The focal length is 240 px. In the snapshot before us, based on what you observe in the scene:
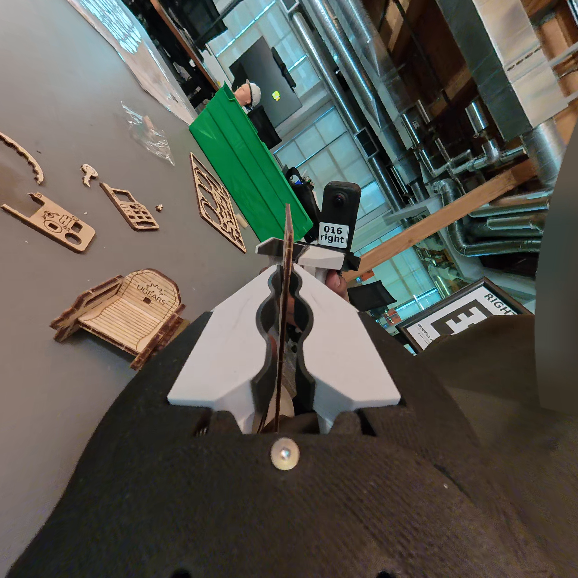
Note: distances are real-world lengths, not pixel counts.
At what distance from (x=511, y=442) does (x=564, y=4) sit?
3.63 m

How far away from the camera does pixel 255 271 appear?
0.36 m

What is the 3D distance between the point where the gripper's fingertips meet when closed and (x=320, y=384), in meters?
0.09

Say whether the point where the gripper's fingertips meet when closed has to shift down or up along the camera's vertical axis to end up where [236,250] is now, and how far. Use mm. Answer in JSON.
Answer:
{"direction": "up", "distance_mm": 39}

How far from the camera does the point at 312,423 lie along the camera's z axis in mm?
250

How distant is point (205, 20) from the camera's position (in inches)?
87.24

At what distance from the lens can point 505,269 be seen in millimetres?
3476

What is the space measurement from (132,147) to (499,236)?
4.12 meters

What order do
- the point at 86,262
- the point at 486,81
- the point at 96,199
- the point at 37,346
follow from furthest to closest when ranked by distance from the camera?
the point at 486,81, the point at 96,199, the point at 86,262, the point at 37,346

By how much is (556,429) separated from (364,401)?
223 mm

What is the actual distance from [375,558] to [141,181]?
272mm

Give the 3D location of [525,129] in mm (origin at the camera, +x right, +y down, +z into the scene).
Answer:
(1895, -1278, 1940)

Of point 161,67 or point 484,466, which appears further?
point 161,67

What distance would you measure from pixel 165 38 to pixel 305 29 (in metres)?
4.53

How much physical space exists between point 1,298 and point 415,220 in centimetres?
556.3

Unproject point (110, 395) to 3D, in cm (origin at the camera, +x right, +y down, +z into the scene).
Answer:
(-7.8, 4.7, 10.6)

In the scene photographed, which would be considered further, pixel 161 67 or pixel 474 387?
pixel 161 67

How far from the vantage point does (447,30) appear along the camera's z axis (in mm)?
2782

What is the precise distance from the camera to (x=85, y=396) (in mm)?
98

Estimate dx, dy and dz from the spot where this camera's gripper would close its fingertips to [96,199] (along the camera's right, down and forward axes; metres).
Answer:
(-0.127, -0.045, 0.008)

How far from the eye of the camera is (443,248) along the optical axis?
477.1 centimetres

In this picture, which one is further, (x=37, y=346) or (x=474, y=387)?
(x=474, y=387)

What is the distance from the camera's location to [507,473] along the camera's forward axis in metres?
0.17

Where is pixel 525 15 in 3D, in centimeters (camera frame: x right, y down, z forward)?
(175.7, -203.6, 180.4)

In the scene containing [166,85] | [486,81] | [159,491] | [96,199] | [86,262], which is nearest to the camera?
[159,491]

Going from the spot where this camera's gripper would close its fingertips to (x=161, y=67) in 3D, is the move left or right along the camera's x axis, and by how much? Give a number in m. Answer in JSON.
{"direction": "left", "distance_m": 0.265}

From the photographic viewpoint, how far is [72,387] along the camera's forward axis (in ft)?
0.32
